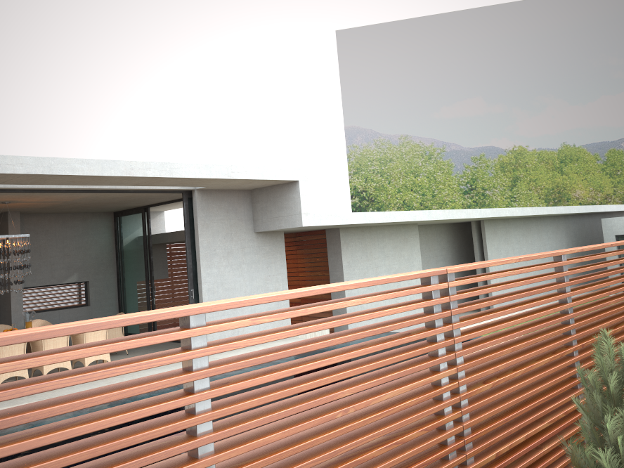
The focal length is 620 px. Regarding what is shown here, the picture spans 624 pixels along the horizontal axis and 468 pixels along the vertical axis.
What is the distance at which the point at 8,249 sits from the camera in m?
13.7

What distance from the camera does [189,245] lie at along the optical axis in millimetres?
12377

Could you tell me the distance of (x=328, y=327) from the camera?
10.2ft

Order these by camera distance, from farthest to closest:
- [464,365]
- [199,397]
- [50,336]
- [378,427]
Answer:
[464,365] → [378,427] → [199,397] → [50,336]

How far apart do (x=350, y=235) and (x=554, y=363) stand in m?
10.7

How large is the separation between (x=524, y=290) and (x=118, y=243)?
1319 centimetres

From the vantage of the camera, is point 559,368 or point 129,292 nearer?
point 559,368

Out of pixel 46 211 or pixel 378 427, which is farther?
pixel 46 211

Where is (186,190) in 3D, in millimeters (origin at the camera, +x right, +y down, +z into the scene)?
(-2503, -877, 12335)

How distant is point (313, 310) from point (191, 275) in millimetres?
9653

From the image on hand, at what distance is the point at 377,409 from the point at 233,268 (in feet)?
31.7

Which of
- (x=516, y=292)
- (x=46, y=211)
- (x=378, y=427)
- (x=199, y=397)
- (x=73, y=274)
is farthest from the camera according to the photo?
(x=73, y=274)

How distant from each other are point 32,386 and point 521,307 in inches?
135

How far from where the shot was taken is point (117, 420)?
7.49ft

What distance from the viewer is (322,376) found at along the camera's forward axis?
10.2ft

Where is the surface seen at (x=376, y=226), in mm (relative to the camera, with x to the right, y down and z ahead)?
(1681, -199, 16303)

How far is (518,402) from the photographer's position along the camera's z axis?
4.38 meters

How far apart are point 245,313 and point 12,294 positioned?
205 inches

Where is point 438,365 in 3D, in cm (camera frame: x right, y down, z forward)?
(76, 79, 381)

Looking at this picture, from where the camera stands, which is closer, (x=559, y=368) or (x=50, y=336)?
(x=50, y=336)

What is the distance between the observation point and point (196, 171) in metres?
10.6

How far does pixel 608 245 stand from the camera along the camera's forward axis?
584cm

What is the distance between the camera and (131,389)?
7.65 feet
